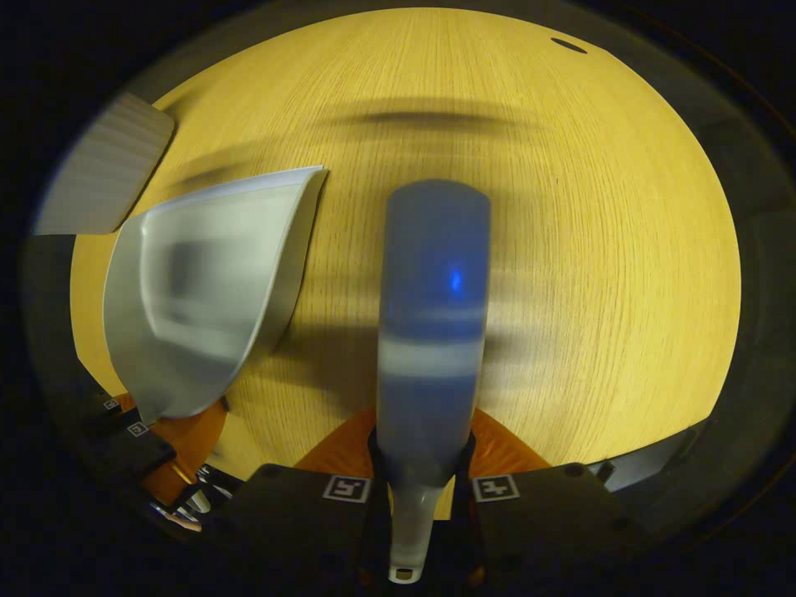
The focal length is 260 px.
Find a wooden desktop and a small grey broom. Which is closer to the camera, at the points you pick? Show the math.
Wooden desktop: pixel (598, 249), depth ≈ 12.2 cm
Small grey broom: pixel (431, 323), depth ≈ 7.9 cm
Compare the depths: 7.9 < 12.2
Closer: small grey broom
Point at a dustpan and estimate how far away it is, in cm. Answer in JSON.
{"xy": [202, 290], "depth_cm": 13.8}
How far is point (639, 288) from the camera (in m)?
0.121
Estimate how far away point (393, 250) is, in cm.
8.1
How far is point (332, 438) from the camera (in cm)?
9.9
